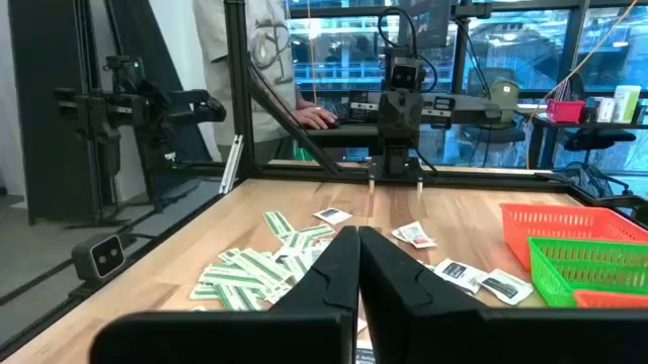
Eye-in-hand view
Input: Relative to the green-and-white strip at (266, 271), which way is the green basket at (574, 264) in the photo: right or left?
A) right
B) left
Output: A
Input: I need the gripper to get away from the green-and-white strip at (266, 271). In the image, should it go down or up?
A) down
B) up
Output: B
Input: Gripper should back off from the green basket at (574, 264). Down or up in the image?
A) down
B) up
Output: B
